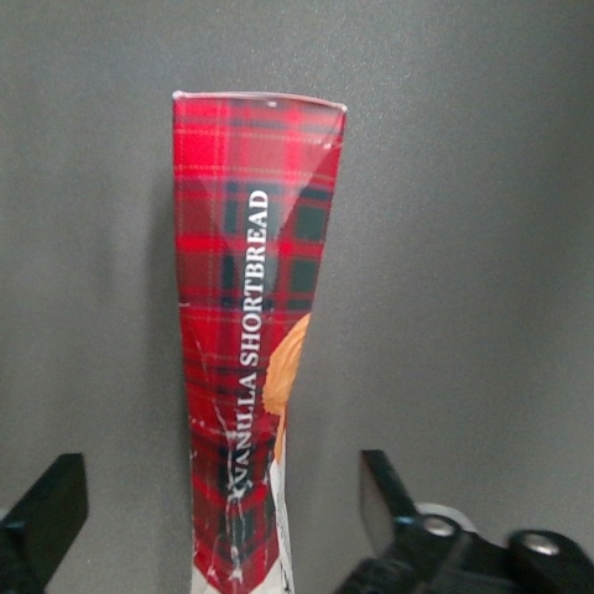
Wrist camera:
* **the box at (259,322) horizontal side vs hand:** right
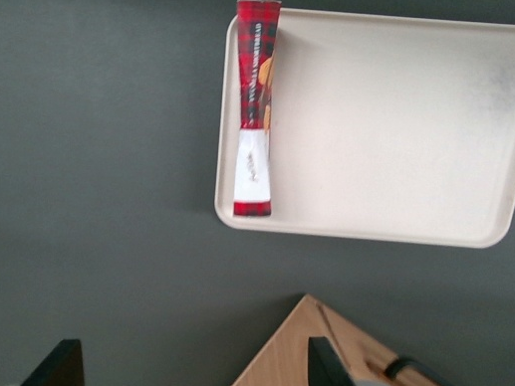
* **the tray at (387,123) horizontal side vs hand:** right
